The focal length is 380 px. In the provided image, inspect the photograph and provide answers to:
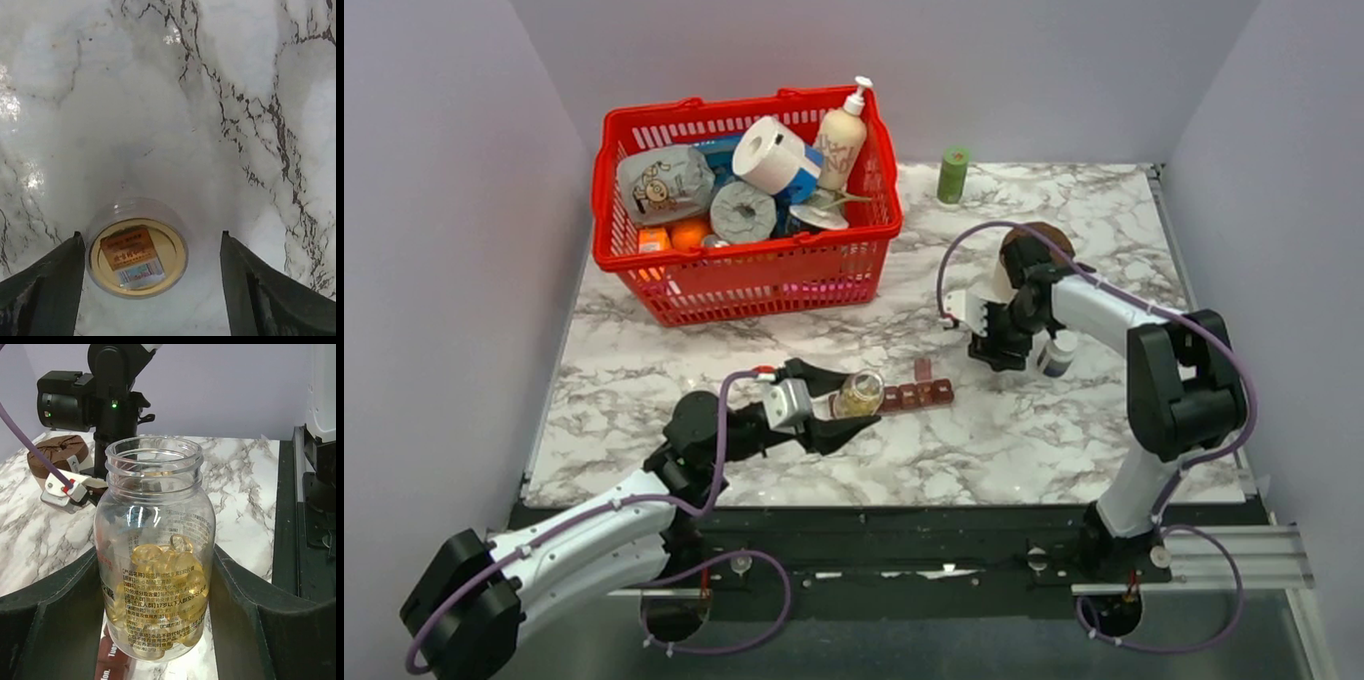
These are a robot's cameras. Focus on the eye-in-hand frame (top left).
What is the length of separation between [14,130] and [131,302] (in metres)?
0.089

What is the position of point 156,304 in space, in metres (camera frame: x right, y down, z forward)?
(-0.005, 0.062, 0.171)

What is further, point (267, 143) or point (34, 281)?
point (267, 143)

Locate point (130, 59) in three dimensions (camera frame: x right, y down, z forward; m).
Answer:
(-0.012, -0.036, 0.129)

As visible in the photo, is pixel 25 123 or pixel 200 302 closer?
pixel 25 123

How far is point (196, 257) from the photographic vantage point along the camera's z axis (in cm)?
16.3

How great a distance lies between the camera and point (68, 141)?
0.449 ft

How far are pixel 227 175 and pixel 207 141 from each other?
0.017m

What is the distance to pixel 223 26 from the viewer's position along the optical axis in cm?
12.8

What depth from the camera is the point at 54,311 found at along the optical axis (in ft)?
0.342

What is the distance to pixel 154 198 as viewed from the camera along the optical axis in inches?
5.88

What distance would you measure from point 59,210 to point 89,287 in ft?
0.130

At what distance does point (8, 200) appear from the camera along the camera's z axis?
0.470 ft

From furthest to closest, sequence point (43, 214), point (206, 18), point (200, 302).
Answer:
point (200, 302) → point (43, 214) → point (206, 18)

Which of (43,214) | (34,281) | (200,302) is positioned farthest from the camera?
(200,302)

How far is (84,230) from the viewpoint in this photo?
152 mm

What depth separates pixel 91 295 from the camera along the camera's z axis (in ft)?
0.540

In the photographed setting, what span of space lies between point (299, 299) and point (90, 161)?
8.7 cm

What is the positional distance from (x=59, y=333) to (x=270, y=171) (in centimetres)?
9.6

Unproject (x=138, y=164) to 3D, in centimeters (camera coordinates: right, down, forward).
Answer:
(-1.1, -0.1, 14.3)

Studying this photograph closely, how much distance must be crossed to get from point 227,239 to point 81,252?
0.178 ft

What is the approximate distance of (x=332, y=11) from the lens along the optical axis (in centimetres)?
12.9

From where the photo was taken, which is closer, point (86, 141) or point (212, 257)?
point (86, 141)
